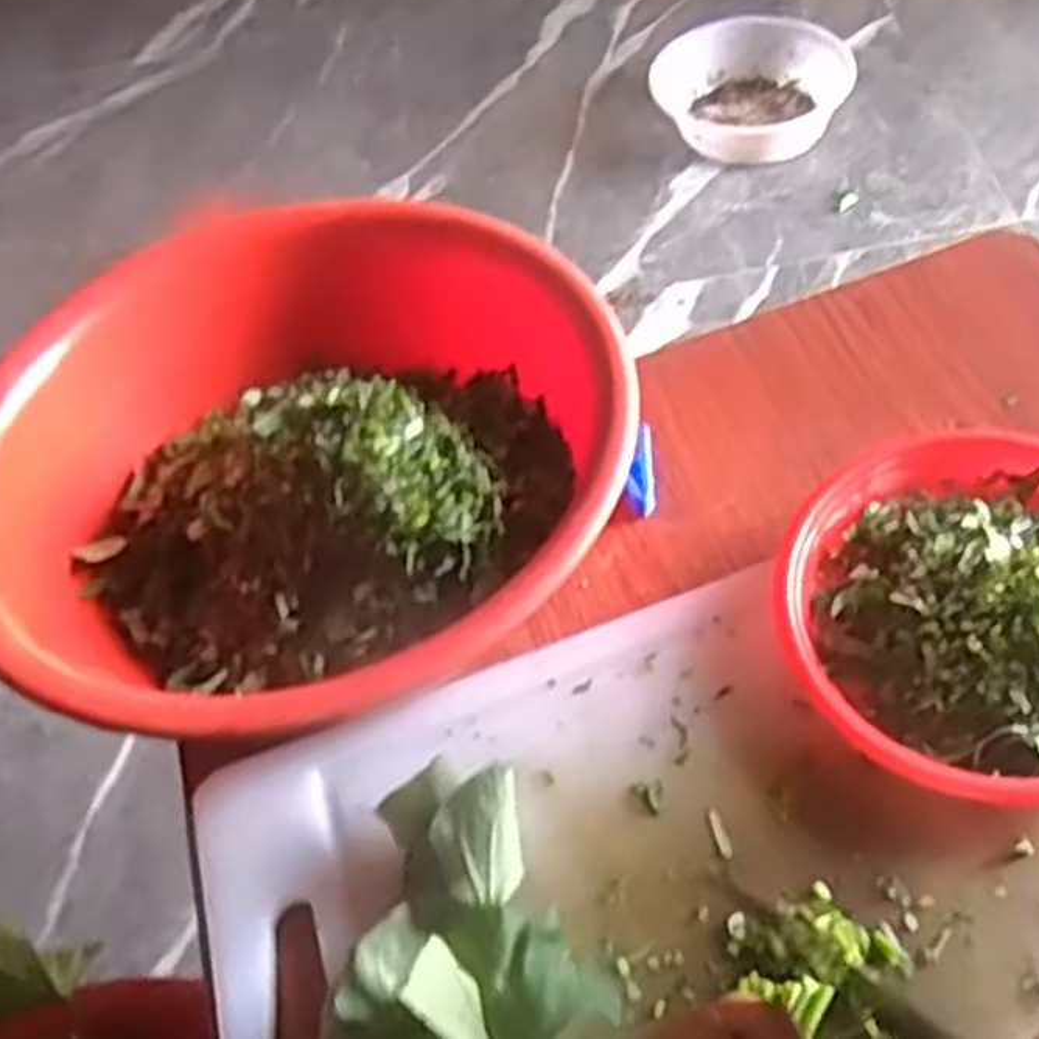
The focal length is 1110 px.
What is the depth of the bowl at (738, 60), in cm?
166.6
